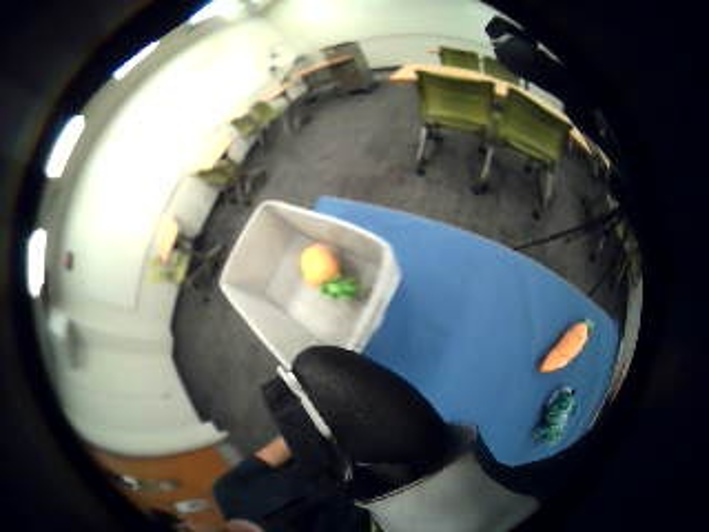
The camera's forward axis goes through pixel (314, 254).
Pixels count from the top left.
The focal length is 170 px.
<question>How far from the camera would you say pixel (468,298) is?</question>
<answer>I'd estimate 0.266 metres.</answer>
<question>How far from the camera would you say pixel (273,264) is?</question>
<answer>I'd estimate 0.467 metres.</answer>
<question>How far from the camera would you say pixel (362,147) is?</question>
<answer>I'd estimate 1.508 metres.</answer>
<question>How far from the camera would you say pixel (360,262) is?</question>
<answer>I'd estimate 0.373 metres.</answer>
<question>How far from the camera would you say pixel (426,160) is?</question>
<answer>I'd estimate 1.160 metres.</answer>
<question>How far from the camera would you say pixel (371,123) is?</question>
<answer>I'd estimate 1.598 metres.</answer>
